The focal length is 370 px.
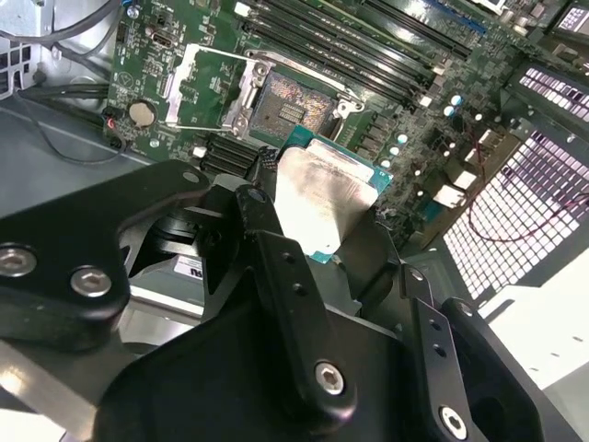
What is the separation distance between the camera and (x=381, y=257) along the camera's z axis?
12.8cm

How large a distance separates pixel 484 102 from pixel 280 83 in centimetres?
16.4

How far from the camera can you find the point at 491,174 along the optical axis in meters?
0.290

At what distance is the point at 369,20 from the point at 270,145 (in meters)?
0.122

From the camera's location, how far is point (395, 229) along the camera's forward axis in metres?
0.367

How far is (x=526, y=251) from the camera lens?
0.234m

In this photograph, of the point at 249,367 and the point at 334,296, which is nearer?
the point at 249,367

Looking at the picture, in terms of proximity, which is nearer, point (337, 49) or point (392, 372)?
point (392, 372)

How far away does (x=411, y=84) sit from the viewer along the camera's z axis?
11.07 inches

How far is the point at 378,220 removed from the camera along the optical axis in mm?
146

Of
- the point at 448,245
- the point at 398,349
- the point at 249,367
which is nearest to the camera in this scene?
the point at 249,367

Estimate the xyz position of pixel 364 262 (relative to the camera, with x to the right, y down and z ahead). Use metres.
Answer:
(0.027, 0.016, 0.136)

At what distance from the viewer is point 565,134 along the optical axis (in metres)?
0.238

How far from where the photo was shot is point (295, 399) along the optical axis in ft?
0.191

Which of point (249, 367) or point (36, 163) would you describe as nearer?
point (249, 367)

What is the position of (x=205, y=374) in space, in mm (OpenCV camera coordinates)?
(-14, 26, 60)

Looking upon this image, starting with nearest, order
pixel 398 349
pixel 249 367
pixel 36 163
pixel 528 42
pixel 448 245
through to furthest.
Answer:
pixel 249 367 → pixel 398 349 → pixel 528 42 → pixel 36 163 → pixel 448 245

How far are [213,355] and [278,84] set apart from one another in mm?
254

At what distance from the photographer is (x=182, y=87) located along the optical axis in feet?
0.954

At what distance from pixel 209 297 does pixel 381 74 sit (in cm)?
24.0

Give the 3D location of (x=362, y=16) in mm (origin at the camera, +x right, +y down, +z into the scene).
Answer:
(49, -144, 257)

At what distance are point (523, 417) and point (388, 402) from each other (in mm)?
37

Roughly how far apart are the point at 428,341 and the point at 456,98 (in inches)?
9.86
